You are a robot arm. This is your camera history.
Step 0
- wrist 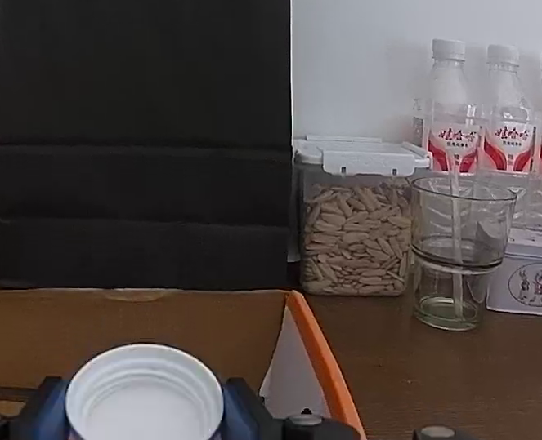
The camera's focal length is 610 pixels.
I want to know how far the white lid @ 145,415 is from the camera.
4.9 inches.
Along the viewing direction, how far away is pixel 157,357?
5.3 inches.
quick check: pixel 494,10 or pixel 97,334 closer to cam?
Pixel 97,334.
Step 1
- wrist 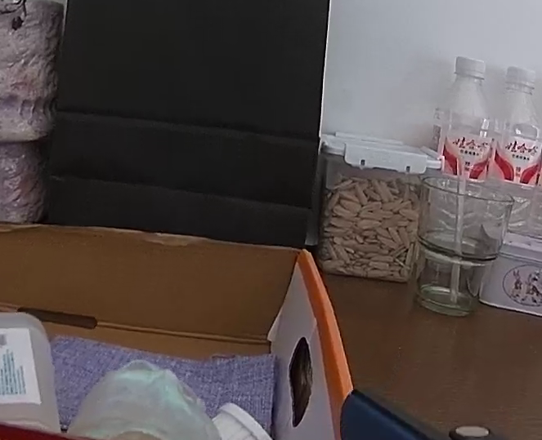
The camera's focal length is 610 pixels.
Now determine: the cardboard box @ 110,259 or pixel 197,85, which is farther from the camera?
Pixel 197,85.
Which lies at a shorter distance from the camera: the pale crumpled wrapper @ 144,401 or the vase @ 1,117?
The pale crumpled wrapper.
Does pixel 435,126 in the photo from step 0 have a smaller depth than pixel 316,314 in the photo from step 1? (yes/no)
No.
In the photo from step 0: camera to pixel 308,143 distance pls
22.2 inches.
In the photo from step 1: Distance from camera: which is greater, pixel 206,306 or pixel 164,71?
Pixel 164,71.
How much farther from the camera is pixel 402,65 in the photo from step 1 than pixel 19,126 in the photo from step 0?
6.5 inches.
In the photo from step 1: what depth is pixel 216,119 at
22.1 inches.
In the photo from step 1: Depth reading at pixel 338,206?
22.7 inches.
